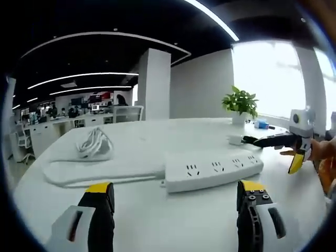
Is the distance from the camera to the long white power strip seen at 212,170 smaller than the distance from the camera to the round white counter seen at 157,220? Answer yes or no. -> no
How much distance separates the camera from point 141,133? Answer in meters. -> around 0.501 m
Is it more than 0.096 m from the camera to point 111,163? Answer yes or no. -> yes
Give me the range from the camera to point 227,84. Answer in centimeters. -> around 220.1 cm
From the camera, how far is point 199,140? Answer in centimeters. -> around 41.7 cm
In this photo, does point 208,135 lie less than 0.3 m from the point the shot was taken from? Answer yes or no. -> no
